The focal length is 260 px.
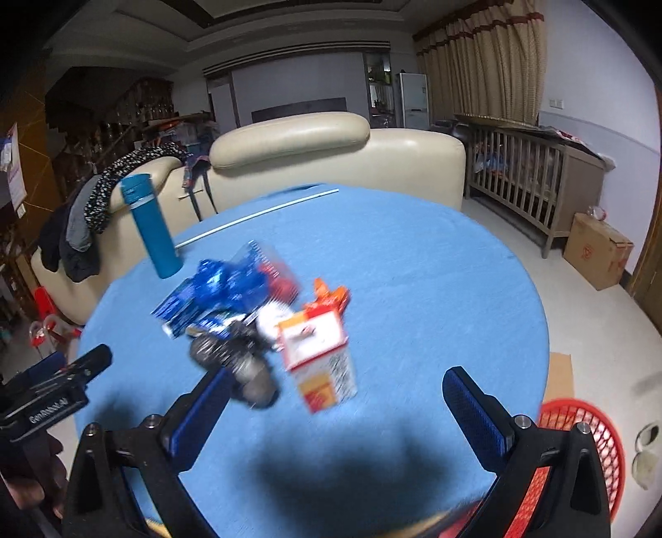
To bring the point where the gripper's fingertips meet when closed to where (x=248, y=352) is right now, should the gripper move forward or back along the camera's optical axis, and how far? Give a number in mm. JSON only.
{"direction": "forward", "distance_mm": 74}

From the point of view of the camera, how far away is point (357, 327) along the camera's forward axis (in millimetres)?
287

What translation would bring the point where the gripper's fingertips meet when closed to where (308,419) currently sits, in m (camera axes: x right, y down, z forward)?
(-0.025, 0.078, 0.075)

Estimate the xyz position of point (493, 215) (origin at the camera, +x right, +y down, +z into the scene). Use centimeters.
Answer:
(148.1, -70.3, 196.1)

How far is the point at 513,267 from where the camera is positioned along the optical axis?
34.4 cm

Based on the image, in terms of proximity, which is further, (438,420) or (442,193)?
(442,193)

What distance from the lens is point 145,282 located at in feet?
1.429

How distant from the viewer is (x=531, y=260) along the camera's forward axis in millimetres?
1361

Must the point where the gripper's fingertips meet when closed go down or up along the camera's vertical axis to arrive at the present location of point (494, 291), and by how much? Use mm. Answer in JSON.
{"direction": "up", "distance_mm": 36}

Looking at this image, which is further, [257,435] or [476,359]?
[476,359]

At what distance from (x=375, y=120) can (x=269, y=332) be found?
4942 millimetres

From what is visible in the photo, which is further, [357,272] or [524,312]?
[357,272]

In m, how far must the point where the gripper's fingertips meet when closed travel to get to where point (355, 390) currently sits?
0.099

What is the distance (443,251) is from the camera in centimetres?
39.9

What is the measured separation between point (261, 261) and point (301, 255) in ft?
0.576

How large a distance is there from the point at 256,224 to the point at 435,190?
60.5cm

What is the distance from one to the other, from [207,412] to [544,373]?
0.299 m

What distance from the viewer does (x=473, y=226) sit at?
0.471m

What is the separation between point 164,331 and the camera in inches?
12.23

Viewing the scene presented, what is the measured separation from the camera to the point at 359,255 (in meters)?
0.410

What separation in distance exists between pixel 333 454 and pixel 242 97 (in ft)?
16.241

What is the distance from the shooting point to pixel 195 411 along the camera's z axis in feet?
0.234

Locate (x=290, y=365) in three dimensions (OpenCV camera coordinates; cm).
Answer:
(-2.9, 4.9, 16.0)

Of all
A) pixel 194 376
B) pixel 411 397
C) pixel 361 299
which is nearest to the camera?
pixel 411 397

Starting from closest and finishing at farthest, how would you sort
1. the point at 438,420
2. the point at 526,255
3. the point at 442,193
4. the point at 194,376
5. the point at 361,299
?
the point at 438,420 < the point at 194,376 < the point at 361,299 < the point at 442,193 < the point at 526,255

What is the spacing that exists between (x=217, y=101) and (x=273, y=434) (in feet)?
16.527

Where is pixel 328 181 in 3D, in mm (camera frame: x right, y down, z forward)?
(-20, -351, 760)
